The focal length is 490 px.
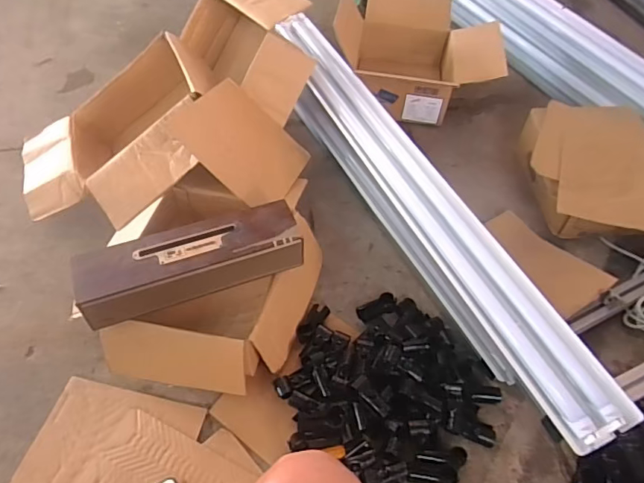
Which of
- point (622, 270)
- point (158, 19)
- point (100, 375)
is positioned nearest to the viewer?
point (100, 375)

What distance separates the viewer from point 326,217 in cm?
118.8

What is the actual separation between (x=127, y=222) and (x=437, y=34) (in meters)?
1.181

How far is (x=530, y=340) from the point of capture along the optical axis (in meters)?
0.775

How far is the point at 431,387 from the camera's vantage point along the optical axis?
88.1 centimetres

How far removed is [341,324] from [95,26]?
1391 mm

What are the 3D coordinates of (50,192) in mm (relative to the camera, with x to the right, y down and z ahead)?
(-617, -111, 1111)

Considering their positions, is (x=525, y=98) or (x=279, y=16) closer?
(x=279, y=16)

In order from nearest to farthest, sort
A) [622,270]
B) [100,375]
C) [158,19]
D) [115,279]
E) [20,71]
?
[115,279] → [100,375] → [622,270] → [20,71] → [158,19]

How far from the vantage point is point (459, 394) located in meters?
0.866

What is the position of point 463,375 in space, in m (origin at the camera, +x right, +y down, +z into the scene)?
(0.271, 0.256, 0.937)

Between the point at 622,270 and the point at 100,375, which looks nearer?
the point at 100,375

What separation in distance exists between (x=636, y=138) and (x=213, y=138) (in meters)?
1.050

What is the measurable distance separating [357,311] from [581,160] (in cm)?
70.3

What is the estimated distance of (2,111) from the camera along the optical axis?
1.395 meters

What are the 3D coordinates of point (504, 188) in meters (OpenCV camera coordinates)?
(0.480, -0.140, 1.288)

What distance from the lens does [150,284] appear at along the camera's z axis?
31.05 inches

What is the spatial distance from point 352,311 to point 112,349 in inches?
18.15

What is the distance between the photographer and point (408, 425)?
82.9 centimetres

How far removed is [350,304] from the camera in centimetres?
102.1

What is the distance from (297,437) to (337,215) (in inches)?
21.36

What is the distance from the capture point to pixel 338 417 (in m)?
0.839

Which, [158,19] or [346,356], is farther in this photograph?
[158,19]
